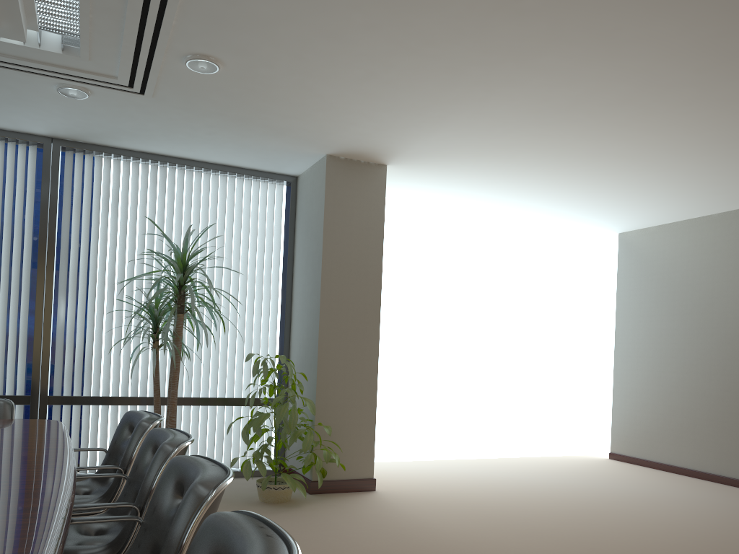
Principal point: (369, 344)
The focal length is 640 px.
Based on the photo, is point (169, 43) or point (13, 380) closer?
point (169, 43)

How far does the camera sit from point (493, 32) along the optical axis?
345cm

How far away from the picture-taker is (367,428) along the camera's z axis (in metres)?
5.88

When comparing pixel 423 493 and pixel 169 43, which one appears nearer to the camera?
pixel 169 43

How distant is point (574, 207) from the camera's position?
7.26 metres

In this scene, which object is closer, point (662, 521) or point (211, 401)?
point (662, 521)

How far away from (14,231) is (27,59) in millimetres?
1963

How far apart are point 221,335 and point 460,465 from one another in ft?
10.5

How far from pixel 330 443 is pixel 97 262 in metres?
2.71

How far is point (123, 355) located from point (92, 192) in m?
1.52

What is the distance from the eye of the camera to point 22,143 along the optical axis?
5.56 m

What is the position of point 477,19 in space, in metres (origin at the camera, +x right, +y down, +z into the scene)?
(0.56, -1.70, 3.33)

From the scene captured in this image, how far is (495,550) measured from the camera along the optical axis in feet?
13.9

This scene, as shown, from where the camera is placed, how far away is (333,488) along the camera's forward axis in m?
5.73

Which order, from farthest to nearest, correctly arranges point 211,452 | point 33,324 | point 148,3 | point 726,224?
point 726,224 > point 211,452 > point 33,324 > point 148,3

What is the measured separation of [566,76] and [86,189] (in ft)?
13.8

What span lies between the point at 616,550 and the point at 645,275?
15.7 ft

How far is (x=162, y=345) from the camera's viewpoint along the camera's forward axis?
5255mm

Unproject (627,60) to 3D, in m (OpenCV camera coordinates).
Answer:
(1.50, -1.65, 3.71)

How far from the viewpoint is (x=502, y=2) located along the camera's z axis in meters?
3.16

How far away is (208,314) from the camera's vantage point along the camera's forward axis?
6.23 metres

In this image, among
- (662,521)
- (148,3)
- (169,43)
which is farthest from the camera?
(662,521)

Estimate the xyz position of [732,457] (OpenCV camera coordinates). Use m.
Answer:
(3.97, 1.23, 6.95)
